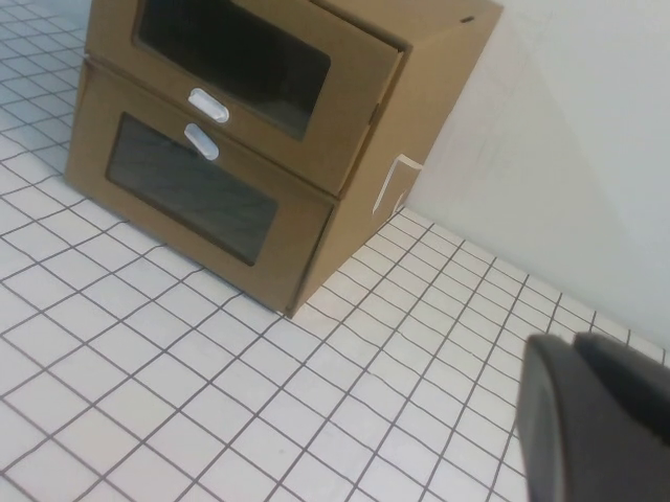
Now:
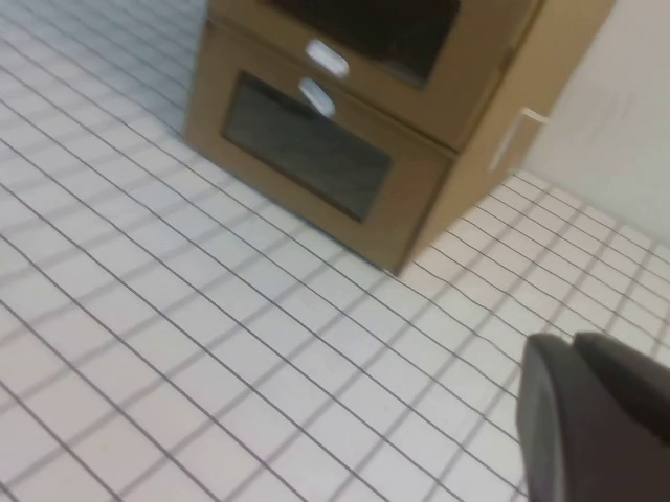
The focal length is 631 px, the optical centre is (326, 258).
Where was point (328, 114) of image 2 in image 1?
[213, 159]
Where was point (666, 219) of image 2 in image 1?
[534, 253]
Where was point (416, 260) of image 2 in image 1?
[308, 301]
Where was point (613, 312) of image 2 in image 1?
[492, 343]
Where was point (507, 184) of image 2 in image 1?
[393, 223]
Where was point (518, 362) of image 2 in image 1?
[406, 396]
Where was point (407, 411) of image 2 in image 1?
[301, 453]
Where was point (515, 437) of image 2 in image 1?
[405, 471]
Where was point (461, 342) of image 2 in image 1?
[352, 380]
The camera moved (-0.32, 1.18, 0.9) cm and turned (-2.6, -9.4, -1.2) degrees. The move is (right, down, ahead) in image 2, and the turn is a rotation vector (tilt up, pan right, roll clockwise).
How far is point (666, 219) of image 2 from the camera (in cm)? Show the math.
In image 1: (534, 253)
Lens distortion: small
Corrected for the turn = (534, 253) rotated by (2.6, 9.4, 1.2) degrees = (657, 229)
Shift in y = 229 − 219 = 10 px
Pixels from centre = 229 − 258 = -29 px
Depth = (focal length × move down − pixels from centre × move ahead) / shift = (631 × 1.18 − (-29) × 0.9) / 10 = (744.58 − (-26.1)) / 10 = 770.68 / 10 = 77.1 cm
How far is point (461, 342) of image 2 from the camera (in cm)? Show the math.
In image 1: (352, 380)
Lens distortion: small
Corrected for the turn = (352, 380) rotated by (2.6, 9.4, 1.2) degrees = (454, 354)
Shift in y = 354 − 342 = 12 px
Pixels from centre = 354 − 258 = 96 px
Depth = (focal length × move down − pixels from centre × move ahead) / shift = (631 × 1.18 − 96 × 0.9) / 12 = (744.58 − 86.4) / 12 = 658.18 / 12 = 54.8 cm
